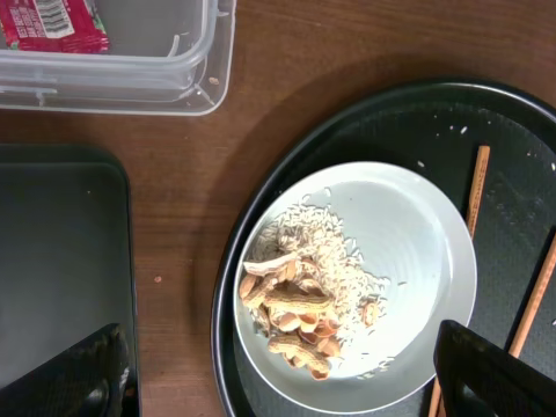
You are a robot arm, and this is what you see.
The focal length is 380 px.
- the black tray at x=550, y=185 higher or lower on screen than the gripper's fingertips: higher
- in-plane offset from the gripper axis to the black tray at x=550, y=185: right: 23 cm and down: 5 cm
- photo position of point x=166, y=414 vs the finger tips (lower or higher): lower
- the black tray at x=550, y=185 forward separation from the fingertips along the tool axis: 23 cm
